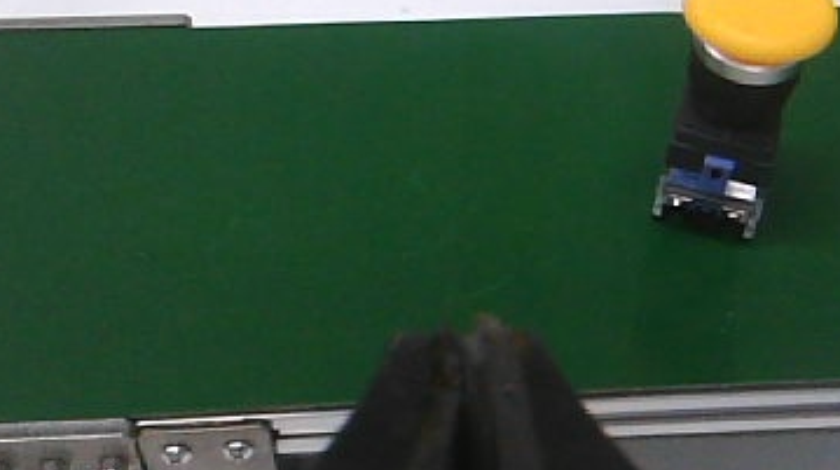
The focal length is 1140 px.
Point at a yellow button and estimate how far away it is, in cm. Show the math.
Pixel: (756, 10)
Edges: (684, 11), (836, 11)
Span in pixels = 836 - 684 = 152 px
True span ≈ 3.9 cm
Depth = focal length * true span / span in pixels = 1140 * 3.9 / 152 = 29.2 cm
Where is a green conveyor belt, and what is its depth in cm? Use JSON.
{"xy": [164, 220], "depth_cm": 33.5}
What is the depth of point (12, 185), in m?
0.343
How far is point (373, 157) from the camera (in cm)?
35.5
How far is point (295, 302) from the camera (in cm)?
31.6
